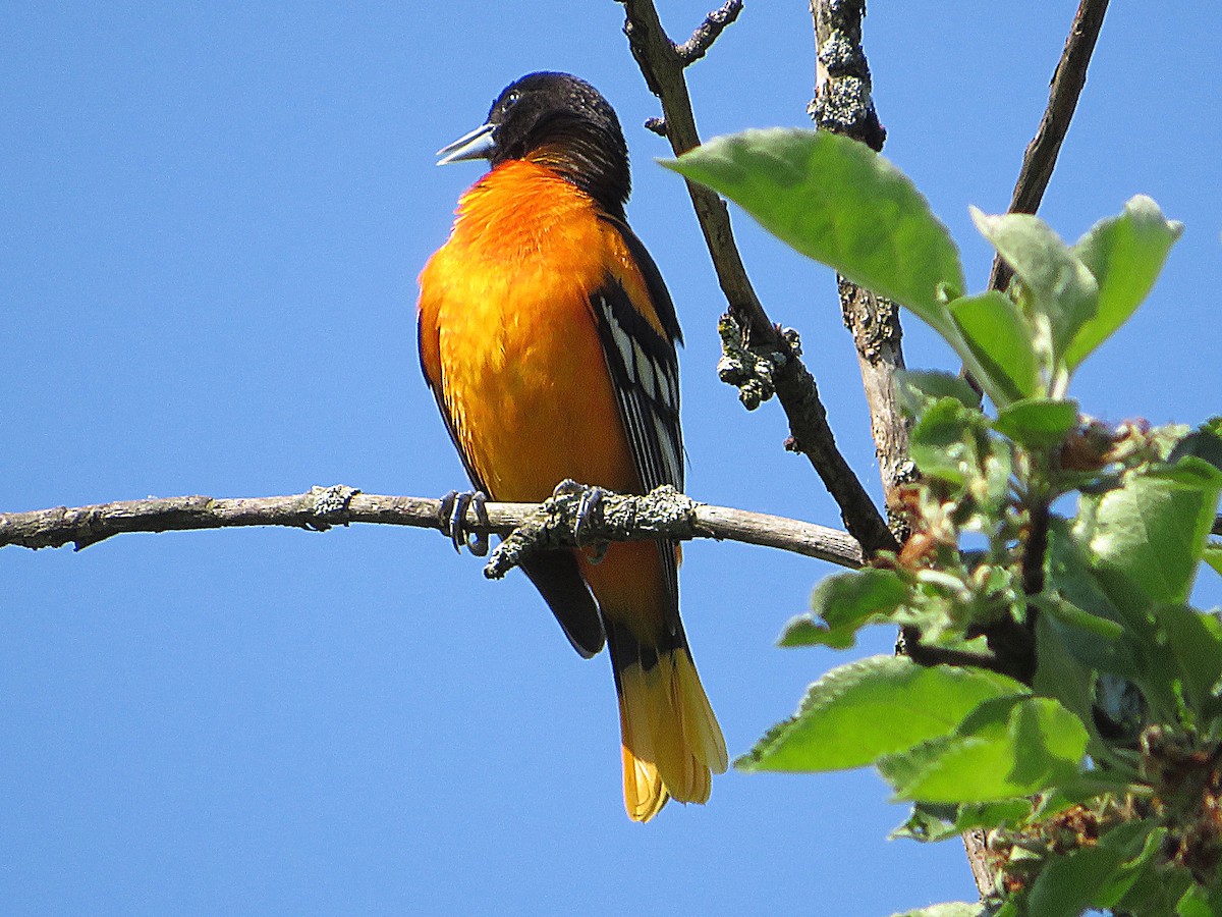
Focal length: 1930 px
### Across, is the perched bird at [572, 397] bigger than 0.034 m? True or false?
true

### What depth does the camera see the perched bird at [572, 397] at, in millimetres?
around 430 mm

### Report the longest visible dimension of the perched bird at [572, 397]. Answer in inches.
around 6.6 in

